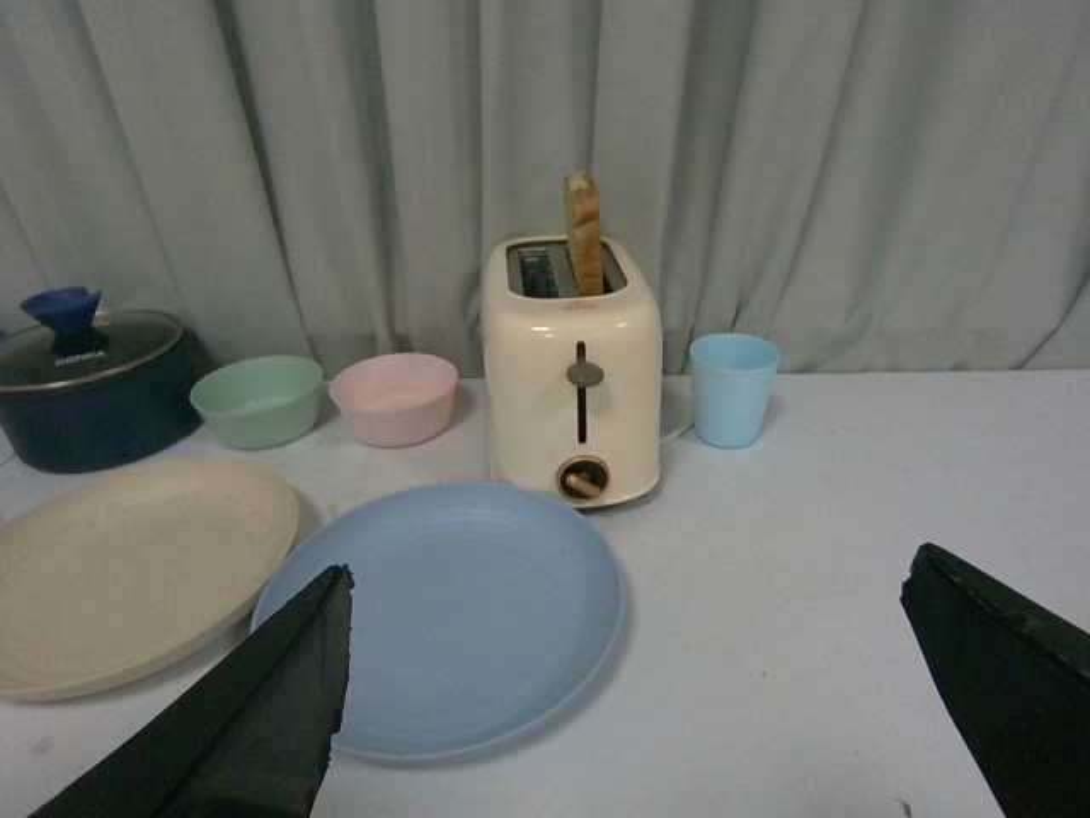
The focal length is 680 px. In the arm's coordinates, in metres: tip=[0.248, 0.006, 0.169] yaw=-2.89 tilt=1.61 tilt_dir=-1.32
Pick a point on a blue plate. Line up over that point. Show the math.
Blue plate: pixel (489, 592)
Where the gripper would land: below the image
Error right in the image ≈ -0.055 m
Error up in the image ≈ 0.272 m
Image right, in the arm's axes = (cos(yaw), sin(yaw)) = (cos(-2.89), sin(-2.89)) = (-0.969, -0.249)
Image up, in the arm's axes = (-sin(yaw), cos(yaw)) = (0.249, -0.969)
Move = error right · image right + error up · image up = -0.055 · (-0.969, -0.249) + 0.272 · (0.249, -0.969) = (0.121, -0.250) m
New position = tip + move = (0.248, 0.006) + (0.121, -0.250) = (0.369, -0.244) m
Distance to move = √(0.121² + (-0.250)²) = 0.278 m
Lined up already (within 0.02 m)? 0.278 ≥ 0.02, so no
